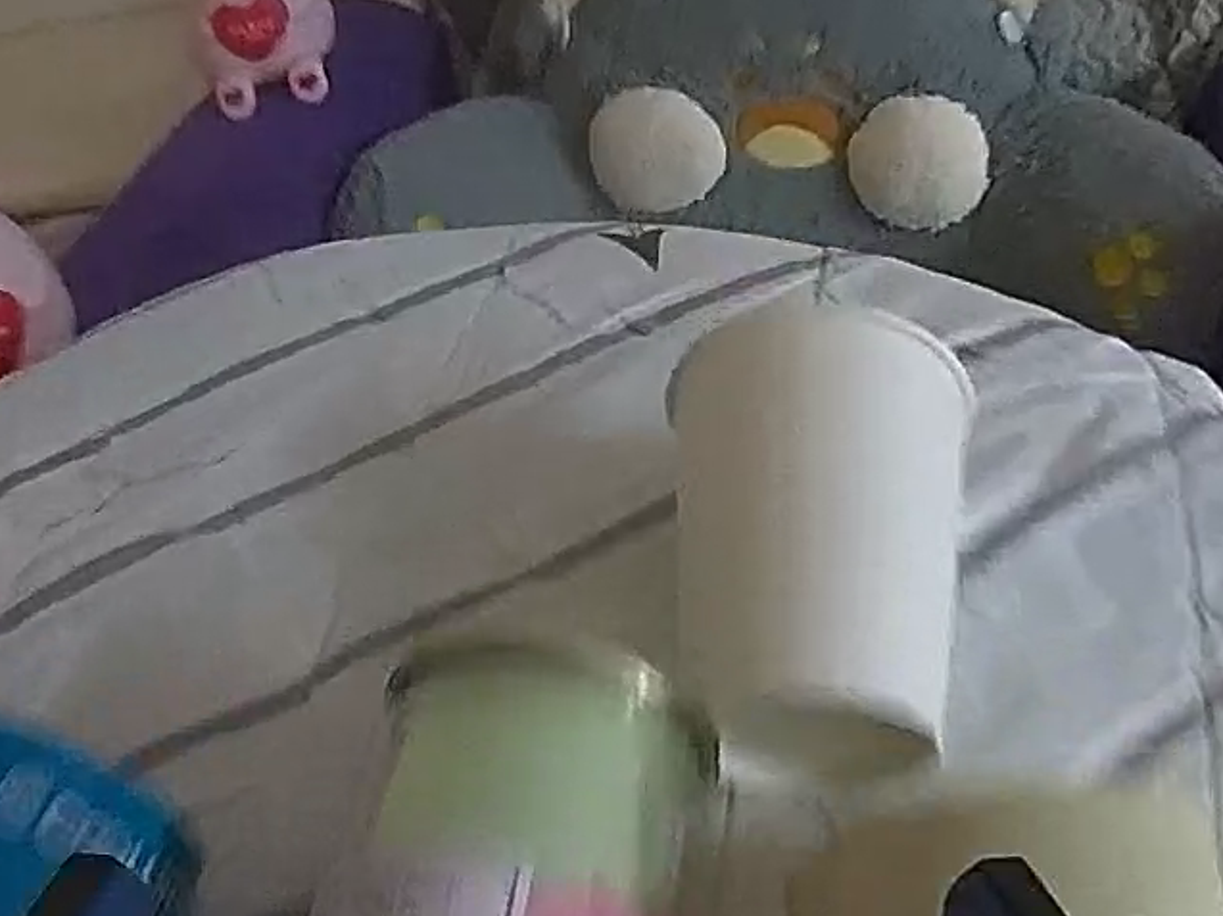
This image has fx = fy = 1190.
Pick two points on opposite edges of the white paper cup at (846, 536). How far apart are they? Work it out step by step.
Actual span ≈ 6.0 cm
Edge pixels: (676, 520), (960, 547)
Span in pixels = √((960 − 676)² + (547 − 520)²) = 285 px
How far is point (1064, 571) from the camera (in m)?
0.277
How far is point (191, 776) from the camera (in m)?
0.281
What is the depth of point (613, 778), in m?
0.202
